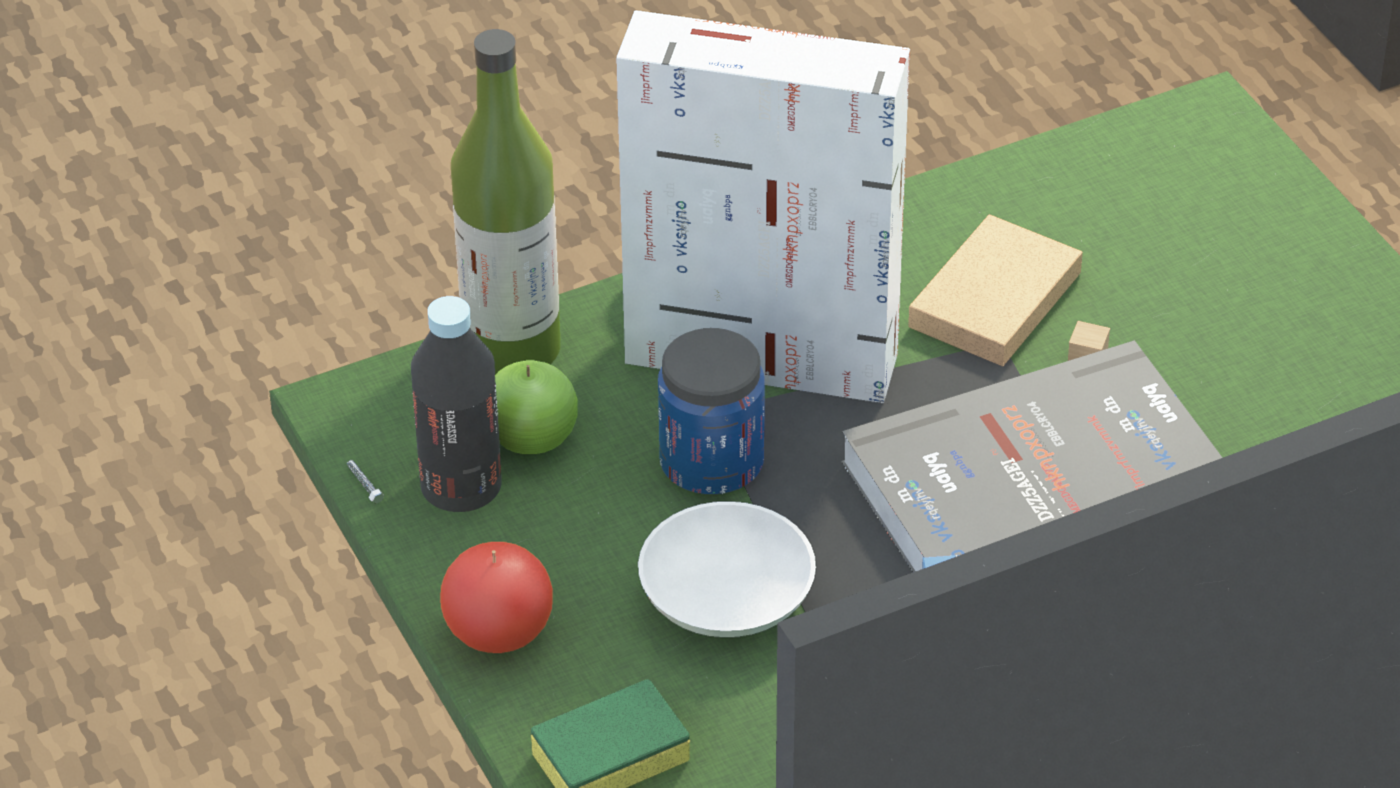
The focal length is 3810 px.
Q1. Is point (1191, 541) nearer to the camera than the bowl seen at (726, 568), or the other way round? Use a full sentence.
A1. Measured from the camera, the closer of the bowl seen at (726, 568) and point (1191, 541) is point (1191, 541).

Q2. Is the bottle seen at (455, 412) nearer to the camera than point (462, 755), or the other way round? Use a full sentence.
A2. Measured from the camera, the closer of point (462, 755) and the bottle seen at (455, 412) is the bottle seen at (455, 412).

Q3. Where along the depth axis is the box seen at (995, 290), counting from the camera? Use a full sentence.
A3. The box seen at (995, 290) is at a depth of 9.7 ft.

